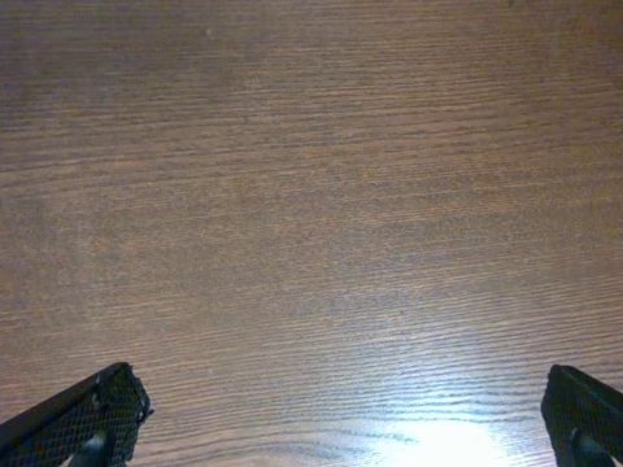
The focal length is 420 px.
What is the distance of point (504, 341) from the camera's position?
257 millimetres

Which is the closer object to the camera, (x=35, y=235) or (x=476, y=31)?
(x=35, y=235)

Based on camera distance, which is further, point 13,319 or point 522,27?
point 522,27

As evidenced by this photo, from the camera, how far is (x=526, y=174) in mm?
258

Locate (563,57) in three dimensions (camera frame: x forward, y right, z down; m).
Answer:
(0.261, 0.164, -0.114)

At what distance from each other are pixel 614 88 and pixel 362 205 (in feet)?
0.620

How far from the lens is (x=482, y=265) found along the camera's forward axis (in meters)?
0.256

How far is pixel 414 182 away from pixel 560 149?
0.101 meters

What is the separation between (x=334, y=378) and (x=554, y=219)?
0.171 m

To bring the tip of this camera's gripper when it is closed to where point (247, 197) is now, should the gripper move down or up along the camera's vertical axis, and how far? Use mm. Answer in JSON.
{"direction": "up", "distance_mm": 55}

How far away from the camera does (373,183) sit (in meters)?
0.250

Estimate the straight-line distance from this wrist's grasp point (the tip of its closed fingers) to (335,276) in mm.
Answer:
153

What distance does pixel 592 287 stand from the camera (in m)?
0.262

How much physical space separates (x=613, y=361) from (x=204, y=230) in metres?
0.274

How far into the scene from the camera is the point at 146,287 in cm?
23.9

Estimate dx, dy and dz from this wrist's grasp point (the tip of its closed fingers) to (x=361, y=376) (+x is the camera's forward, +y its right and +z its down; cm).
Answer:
(15.4, 2.4, 5.1)

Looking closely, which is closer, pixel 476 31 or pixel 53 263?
pixel 53 263

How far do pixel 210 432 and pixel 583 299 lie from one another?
9.63 inches

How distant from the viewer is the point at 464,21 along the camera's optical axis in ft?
0.838

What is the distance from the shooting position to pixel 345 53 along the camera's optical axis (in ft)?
0.817

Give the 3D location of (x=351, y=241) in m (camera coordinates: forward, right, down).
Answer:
(0.249, 0.024, 0.005)

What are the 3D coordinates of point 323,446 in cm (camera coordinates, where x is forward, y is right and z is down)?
(24.7, 0.8, 12.5)

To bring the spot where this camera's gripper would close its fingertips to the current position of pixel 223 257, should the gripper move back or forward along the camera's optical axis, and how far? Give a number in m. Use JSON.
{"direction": "forward", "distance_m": 0.148}

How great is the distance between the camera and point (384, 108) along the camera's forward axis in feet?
0.823

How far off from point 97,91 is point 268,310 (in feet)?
0.502
